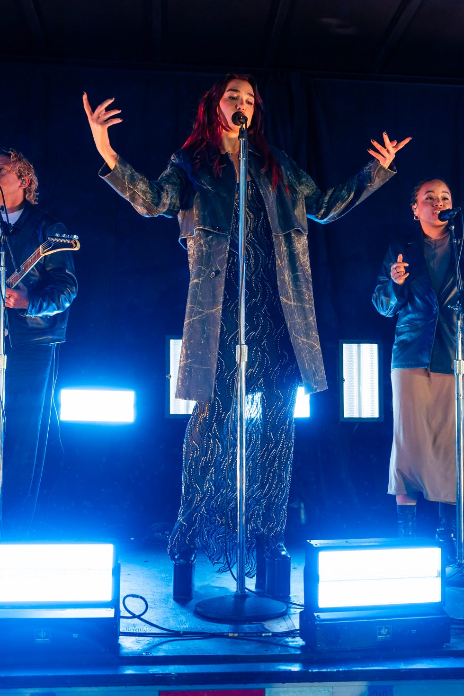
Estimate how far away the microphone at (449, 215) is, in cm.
307.4
